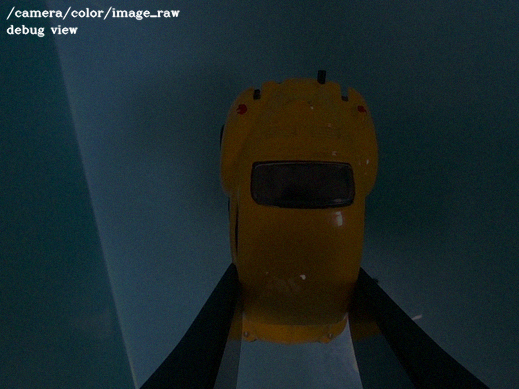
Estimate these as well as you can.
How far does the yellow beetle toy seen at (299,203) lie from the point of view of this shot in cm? 8.1 centimeters from the camera.
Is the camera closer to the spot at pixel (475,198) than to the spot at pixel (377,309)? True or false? false
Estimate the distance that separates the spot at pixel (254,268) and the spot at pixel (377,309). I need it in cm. They're about 3.2 centimeters apart.
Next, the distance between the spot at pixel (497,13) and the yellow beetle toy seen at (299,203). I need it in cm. It's about 11.7 centimeters.
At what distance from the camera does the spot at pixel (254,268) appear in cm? Approximately 8.4 centimeters.
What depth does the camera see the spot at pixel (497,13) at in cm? It's about 12.4 centimeters away.
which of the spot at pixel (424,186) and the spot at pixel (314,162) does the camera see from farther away The spot at pixel (424,186), it's more distant.
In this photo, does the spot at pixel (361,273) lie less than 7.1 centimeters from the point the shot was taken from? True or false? false
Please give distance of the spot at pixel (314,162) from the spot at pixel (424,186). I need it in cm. My estimate is 7.4 centimeters.
